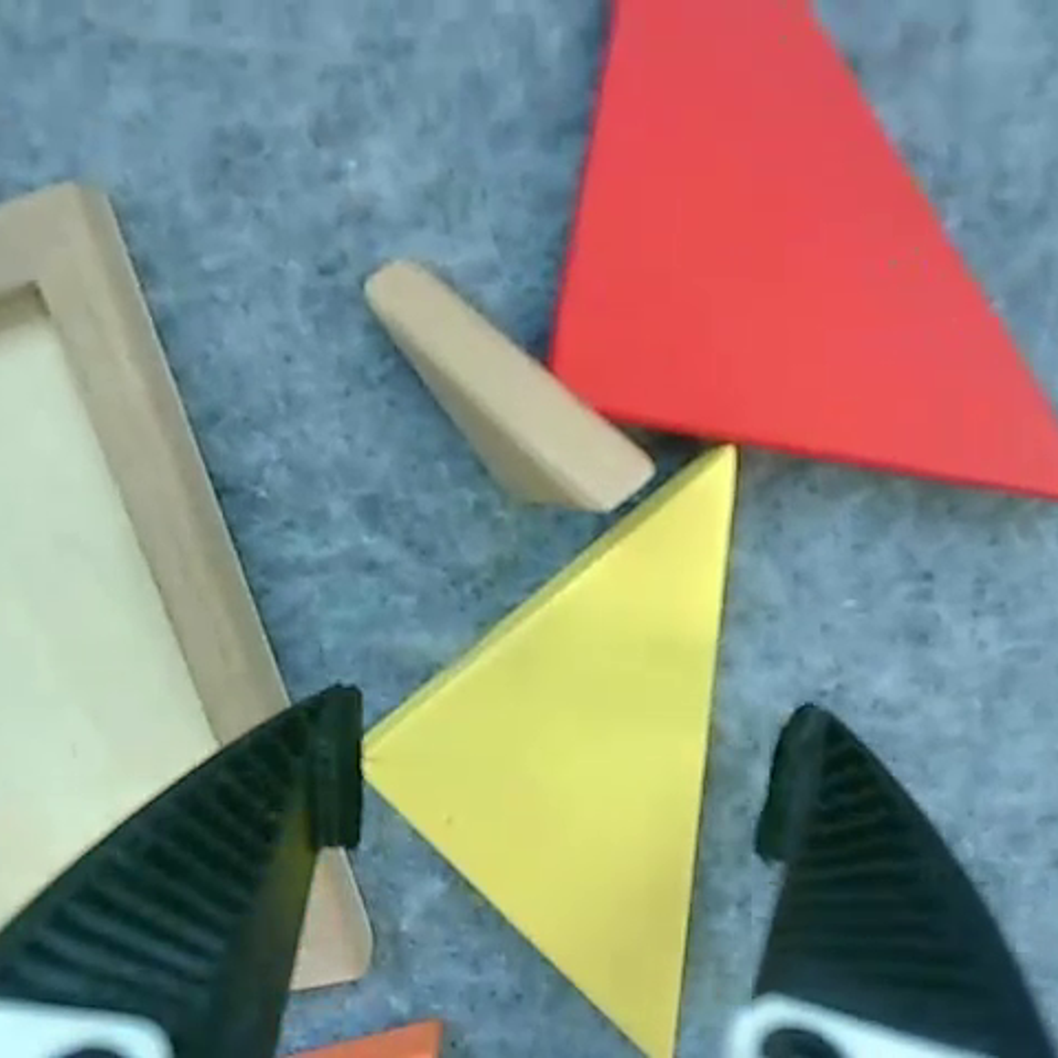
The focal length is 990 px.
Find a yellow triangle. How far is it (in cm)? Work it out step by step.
Location: (543, 761)
Edge pixels: (386, 720), (704, 754)
Span in pixels = sqrt((704 - 386)^2 + (754 - 720)^2) = 320 px
True span: about 4.3 cm
Distance from the camera = focal length * true span / span in pixels = 990 * 4.3 / 320 = 13.3 cm
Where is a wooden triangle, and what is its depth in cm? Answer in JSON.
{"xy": [554, 452], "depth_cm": 10.6}
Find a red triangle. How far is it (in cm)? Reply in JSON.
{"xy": [768, 292], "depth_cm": 11.6}
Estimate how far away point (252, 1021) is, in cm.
8.6
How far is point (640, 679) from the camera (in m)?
0.130
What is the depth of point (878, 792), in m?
0.103
